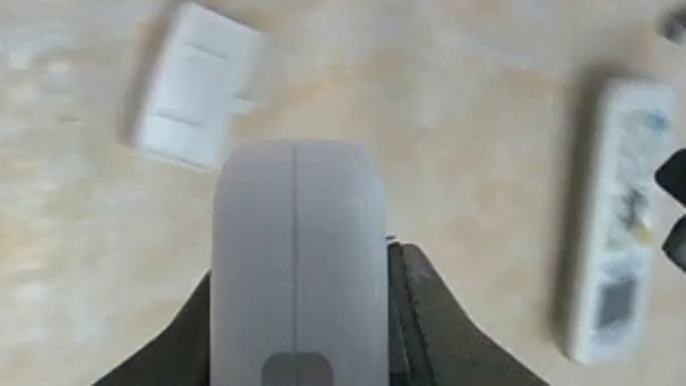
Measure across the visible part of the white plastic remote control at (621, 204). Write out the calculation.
True span ≈ 13.2 cm
Edge pixels: (597, 360), (642, 79)
Span in pixels = √((642 - 597)² + (360 - 79)²) = 285 px
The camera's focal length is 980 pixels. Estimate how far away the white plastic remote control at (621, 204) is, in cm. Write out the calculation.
Depth = focal length · true span / span in pixels = 980 · 13.2 / 285 = 45.4 cm
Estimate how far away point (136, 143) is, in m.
0.30
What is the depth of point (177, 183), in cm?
31.3
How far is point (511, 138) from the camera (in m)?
0.41
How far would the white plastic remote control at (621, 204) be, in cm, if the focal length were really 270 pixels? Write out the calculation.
Depth = focal length · true span / span in pixels = 270 · 13.2 / 285 = 12.5 cm
